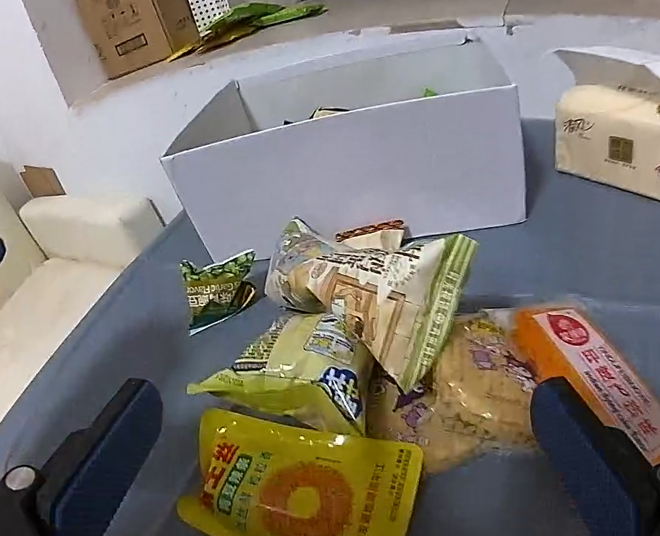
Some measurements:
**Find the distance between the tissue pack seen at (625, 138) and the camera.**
295 millimetres

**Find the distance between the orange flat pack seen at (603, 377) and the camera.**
194 millimetres

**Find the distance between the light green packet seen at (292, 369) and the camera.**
215 millimetres

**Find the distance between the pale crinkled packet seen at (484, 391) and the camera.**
193 millimetres

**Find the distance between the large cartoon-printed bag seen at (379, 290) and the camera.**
211 millimetres

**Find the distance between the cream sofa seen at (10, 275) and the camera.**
1069 millimetres

